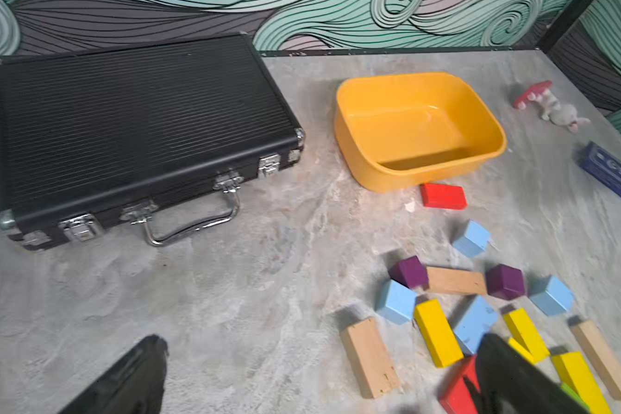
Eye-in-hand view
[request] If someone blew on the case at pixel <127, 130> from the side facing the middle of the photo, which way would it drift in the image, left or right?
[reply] left
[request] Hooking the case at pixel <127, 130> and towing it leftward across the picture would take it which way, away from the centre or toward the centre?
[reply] away from the centre
